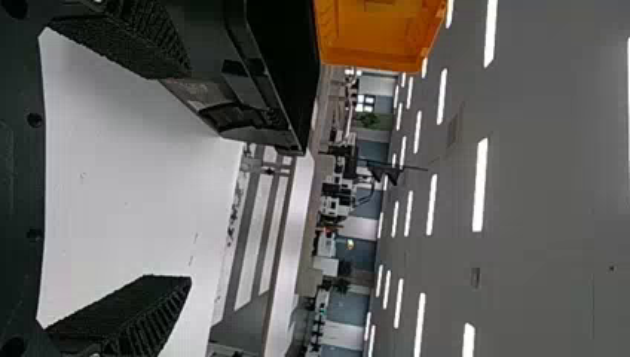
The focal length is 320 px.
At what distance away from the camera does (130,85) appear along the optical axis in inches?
12.85

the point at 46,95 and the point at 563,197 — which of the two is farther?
the point at 563,197

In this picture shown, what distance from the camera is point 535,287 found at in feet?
9.386

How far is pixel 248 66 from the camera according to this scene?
27.2 cm

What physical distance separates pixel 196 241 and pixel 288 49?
1.148ft

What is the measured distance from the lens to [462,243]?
187.76 inches

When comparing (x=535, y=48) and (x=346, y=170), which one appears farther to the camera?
(x=346, y=170)

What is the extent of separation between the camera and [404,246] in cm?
889.0

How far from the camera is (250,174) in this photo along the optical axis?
3.112 m

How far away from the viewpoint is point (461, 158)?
5.453 m

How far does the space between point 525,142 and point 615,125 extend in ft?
3.952

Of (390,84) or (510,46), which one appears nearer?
(510,46)

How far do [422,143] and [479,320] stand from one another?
5.345 meters

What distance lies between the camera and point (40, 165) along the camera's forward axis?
0.111 m

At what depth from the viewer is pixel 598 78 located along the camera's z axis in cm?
251.0

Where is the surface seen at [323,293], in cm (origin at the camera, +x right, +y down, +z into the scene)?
(31.8, 460.1, 1268.1)

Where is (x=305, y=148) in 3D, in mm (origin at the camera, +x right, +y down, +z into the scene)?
(-17, -49, 548)

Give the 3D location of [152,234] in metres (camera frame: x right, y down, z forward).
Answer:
(-0.203, 0.071, 0.399)

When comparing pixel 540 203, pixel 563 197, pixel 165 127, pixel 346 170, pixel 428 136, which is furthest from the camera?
pixel 346 170

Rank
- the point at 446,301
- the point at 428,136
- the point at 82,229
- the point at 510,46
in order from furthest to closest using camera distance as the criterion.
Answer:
the point at 428,136, the point at 446,301, the point at 510,46, the point at 82,229

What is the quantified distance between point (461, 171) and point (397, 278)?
196.51 inches

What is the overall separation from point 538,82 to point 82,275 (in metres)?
4.159

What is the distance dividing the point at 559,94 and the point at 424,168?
4787 millimetres
